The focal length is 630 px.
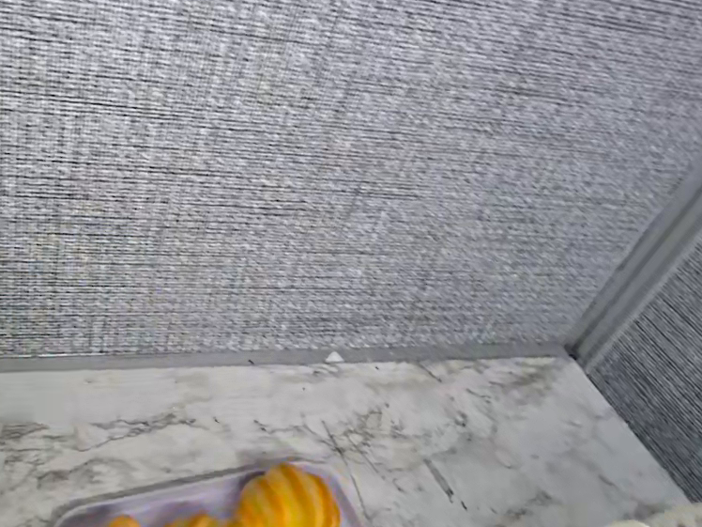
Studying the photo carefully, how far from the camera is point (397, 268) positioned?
0.739 meters

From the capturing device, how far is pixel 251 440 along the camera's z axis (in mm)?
582

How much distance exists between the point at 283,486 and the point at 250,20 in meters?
0.346

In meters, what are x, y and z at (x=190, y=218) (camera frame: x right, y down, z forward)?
(-0.151, -0.040, 0.580)

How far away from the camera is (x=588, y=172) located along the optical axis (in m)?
0.769

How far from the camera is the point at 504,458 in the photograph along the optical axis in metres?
0.705

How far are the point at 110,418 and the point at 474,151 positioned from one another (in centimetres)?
42.9

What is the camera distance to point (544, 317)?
90.1 centimetres

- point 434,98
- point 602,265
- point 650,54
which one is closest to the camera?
point 434,98

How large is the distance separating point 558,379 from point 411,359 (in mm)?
191

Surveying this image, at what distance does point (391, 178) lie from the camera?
2.163 ft

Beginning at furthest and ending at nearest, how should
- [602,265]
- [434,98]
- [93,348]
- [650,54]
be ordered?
[602,265], [650,54], [434,98], [93,348]

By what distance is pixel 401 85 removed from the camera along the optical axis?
1.966ft

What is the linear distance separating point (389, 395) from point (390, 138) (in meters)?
0.254

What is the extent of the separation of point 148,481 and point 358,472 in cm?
20.4

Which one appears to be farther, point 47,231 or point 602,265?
point 602,265

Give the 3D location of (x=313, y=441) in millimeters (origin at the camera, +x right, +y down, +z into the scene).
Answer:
(-39, 162, 615)

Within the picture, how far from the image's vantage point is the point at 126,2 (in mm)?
446

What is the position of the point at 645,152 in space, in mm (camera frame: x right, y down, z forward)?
(292, -106, 784)

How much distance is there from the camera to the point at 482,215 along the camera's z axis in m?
0.744

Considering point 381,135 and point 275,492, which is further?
point 381,135

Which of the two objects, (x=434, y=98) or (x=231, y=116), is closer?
(x=231, y=116)

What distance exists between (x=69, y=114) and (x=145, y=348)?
24.3 cm
